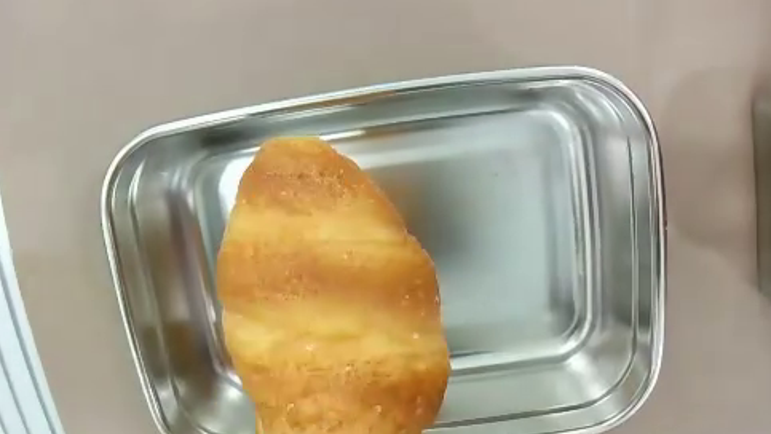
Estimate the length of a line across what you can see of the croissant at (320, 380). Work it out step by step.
Physical span ≈ 4.2 cm
Edge pixels: (246, 392), (449, 361)
Span in the image = √((449 - 246)² + (392 - 361)²) = 205 px
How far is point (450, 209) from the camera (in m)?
0.228
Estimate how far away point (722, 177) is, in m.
0.215
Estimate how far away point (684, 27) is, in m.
0.201
